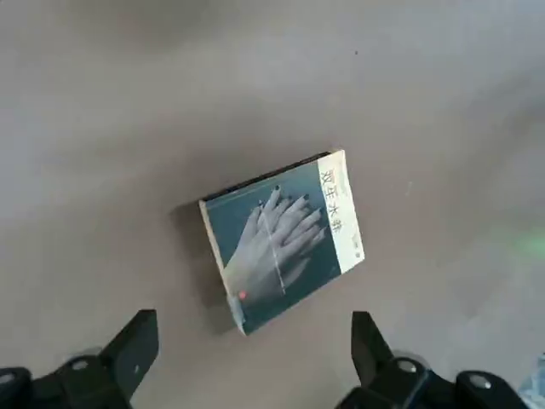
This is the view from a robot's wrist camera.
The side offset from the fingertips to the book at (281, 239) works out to thirteen millimetres to the right.
